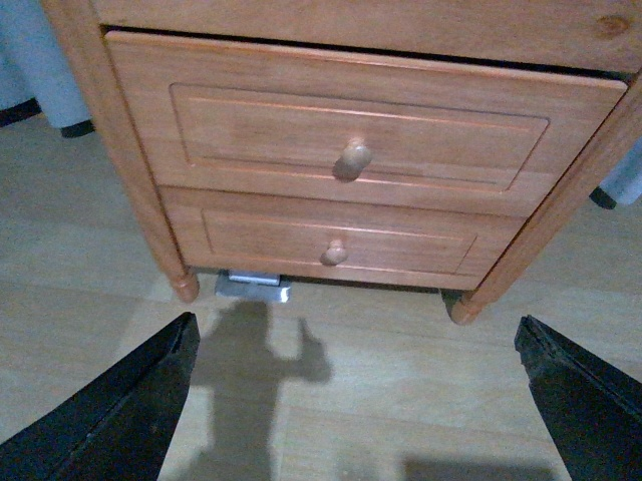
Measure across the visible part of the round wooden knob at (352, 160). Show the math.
True size ≈ 2.2 cm
Edges: (342, 153), (363, 169)
Size in the image = √((363 - 342)² + (169 - 153)²) = 26 px
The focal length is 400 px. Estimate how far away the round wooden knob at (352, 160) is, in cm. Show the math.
Distance = focal length × true size / size in the image = 400 × 2.2 / 26 = 33.8 cm
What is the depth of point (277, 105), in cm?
29.5
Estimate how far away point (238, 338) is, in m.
0.565
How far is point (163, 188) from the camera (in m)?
0.375
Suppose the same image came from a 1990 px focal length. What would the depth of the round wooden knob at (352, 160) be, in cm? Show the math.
Distance = focal length × true size / size in the image = 1990 × 2.2 / 26 = 168.4 cm
